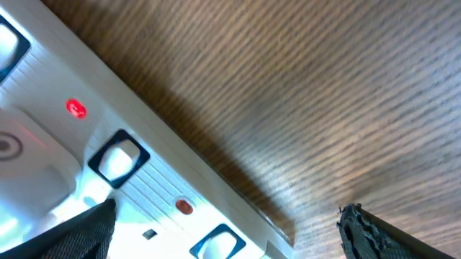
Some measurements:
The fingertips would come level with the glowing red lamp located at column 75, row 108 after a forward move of 0.006 metres.
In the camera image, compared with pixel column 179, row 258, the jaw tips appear higher.
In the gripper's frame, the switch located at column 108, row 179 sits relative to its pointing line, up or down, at 0.016 metres up.
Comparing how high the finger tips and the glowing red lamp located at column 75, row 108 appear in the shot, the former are lower.
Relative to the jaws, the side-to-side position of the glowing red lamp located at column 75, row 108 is 0.054 metres to the left.
